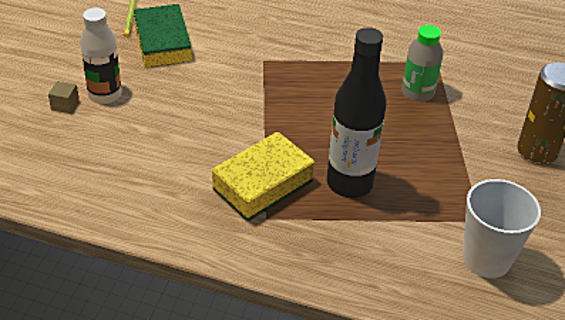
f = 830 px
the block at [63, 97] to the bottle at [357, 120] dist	42.4 cm
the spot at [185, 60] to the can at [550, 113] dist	51.8 cm
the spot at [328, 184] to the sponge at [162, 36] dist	35.9 cm
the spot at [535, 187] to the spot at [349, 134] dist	27.2 cm
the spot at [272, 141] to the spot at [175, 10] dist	33.5 cm
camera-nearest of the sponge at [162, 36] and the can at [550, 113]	the can
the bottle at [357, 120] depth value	96.4 cm
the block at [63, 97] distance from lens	112.6 cm
